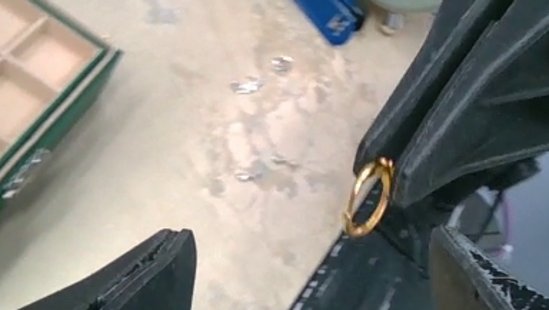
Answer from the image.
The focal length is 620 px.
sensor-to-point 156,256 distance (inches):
4.9
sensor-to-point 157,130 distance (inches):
19.5
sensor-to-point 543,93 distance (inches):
7.3
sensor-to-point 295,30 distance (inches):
25.1
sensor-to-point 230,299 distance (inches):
17.9
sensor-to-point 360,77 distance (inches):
25.7
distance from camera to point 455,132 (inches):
6.7
